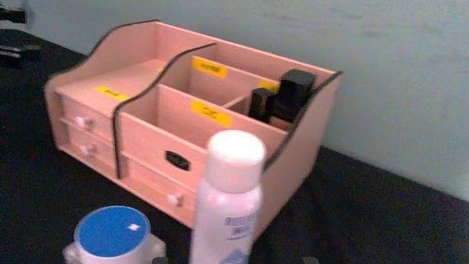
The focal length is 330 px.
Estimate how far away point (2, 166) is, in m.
0.381
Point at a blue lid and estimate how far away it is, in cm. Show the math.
Position in the image: (111, 231)
Edge pixels: (76, 231), (149, 231)
Size in the image = 149 - 76 = 73 px
True size ~ 5.4 cm
Distance from the camera = focal length * true size / size in the image = 330 * 5.4 / 73 = 24.4 cm
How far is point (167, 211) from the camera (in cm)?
34.4
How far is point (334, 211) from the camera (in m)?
0.377
